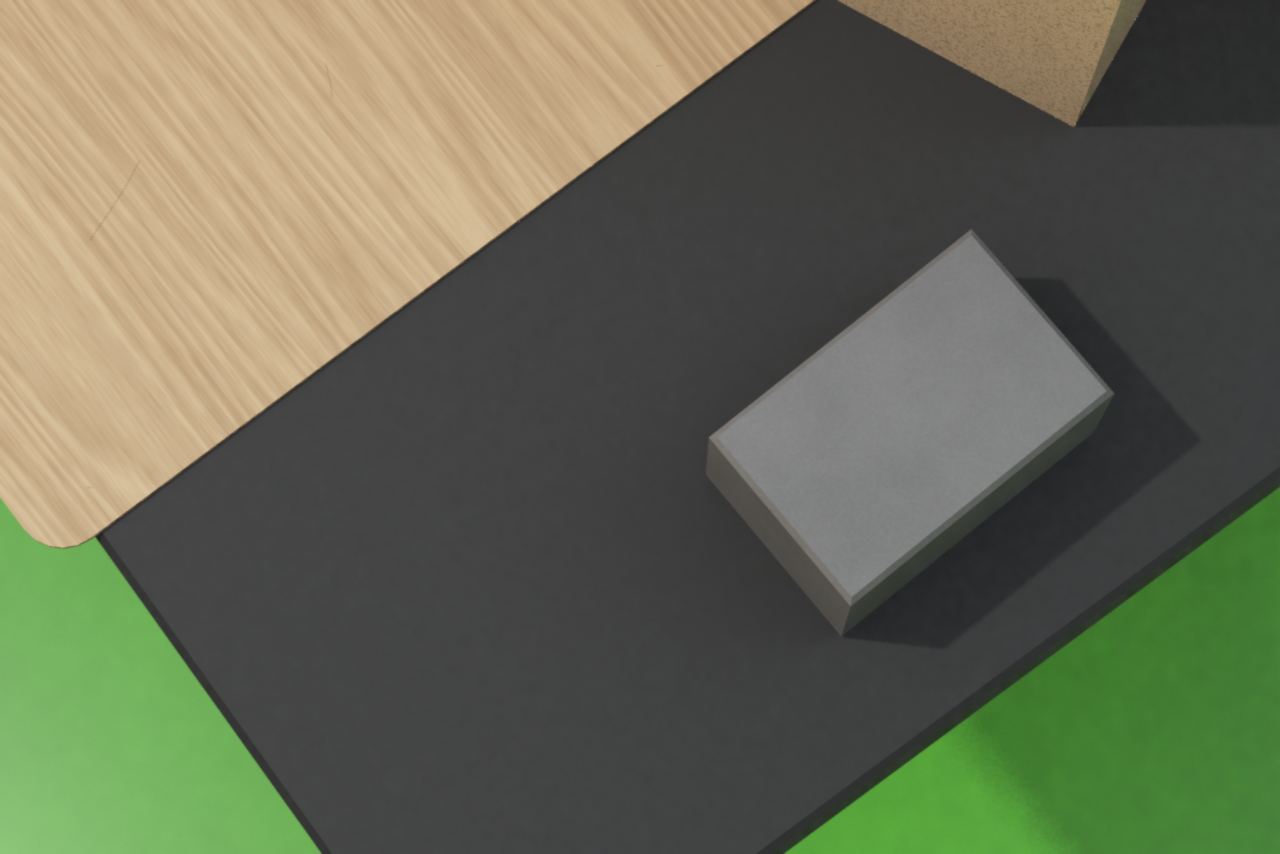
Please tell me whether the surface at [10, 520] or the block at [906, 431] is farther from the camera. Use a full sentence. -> Between the block at [906, 431] and the surface at [10, 520], the one that lies farther from the camera is the surface at [10, 520].
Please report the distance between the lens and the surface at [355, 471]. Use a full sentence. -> The distance between the lens and the surface at [355, 471] is 0.873 m.
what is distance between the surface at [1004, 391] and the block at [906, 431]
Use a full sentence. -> The distance separating the surface at [1004, 391] and the block at [906, 431] is roughly 0.024 m.
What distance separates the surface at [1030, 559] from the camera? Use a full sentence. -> The camera sees the surface at [1030, 559] at a depth of 0.868 m.
